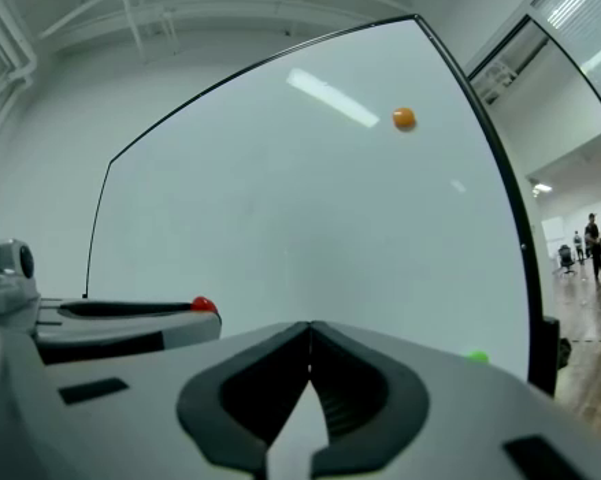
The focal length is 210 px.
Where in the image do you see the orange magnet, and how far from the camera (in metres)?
(405,118), 0.226 metres

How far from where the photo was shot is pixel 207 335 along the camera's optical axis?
11.4cm

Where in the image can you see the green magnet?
(478, 356)

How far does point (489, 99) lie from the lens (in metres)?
1.643

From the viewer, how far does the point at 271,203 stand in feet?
0.959

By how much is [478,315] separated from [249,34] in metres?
2.372

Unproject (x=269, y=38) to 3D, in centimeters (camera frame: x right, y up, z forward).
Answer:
(-32.0, 181.8, 137.2)

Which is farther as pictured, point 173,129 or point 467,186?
point 173,129

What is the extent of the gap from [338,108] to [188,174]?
0.317 metres

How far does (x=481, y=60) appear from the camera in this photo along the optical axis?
28.13 inches

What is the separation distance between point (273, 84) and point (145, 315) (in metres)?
0.422

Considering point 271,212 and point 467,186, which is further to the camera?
point 271,212

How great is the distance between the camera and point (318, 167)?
0.272 m

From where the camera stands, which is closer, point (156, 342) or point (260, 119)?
point (156, 342)

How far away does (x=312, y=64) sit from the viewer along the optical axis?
31.0 centimetres

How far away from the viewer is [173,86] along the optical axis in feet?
3.703

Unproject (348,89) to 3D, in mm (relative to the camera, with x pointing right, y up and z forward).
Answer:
(75, 239, 272)

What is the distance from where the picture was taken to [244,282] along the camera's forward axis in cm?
29.0

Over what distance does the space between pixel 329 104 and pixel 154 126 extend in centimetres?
56.7
